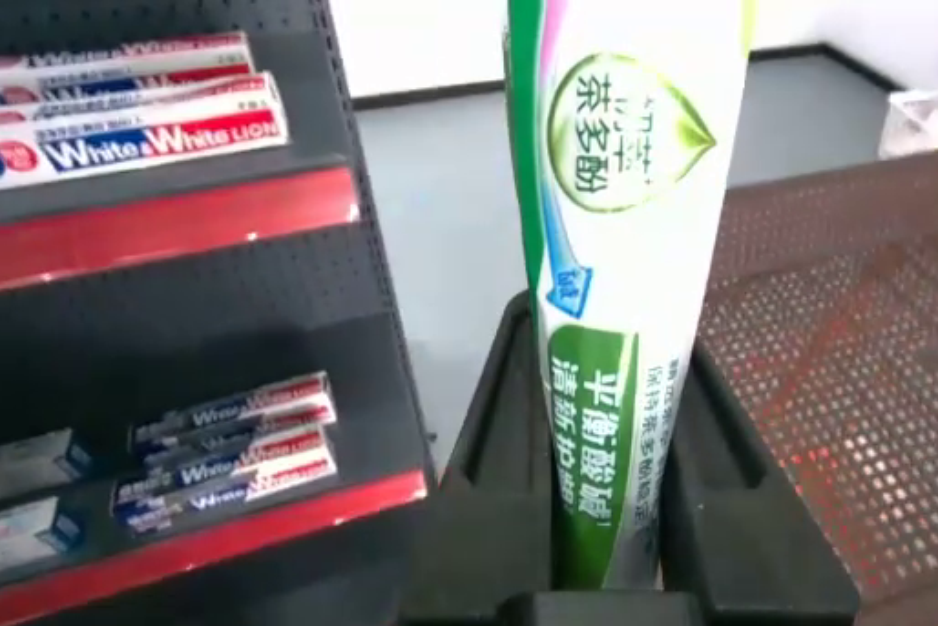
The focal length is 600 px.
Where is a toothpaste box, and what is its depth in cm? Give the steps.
Location: (33, 464)
Endpoints: (20, 439), (32, 489)
Size in the image = √((32 - 20)² + (489 - 439)²) = 51 px
True size ≈ 5.9 cm
Distance = focal length · true size / size in the image = 600 · 5.9 / 51 = 69.4 cm
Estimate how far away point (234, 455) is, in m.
0.675
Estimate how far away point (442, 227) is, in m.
1.789
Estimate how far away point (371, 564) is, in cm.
101.1
